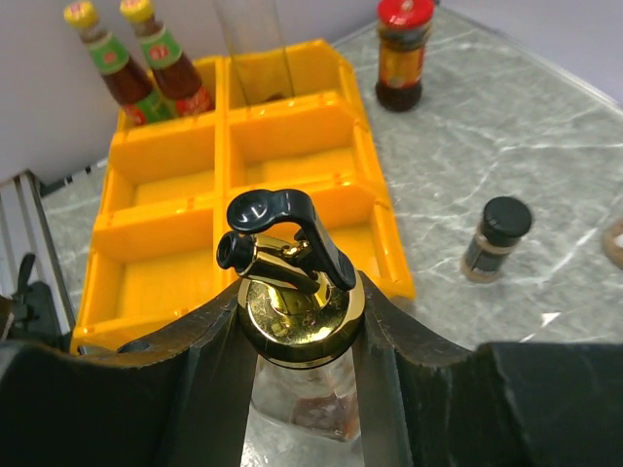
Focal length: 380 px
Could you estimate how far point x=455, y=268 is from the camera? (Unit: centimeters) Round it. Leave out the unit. 41
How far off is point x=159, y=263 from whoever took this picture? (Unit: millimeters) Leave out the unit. 449
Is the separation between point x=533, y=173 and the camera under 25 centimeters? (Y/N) N.
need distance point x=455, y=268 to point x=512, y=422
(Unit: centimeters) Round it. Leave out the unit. 41
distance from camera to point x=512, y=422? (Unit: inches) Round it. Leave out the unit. 1
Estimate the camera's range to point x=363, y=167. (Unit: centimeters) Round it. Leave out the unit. 44
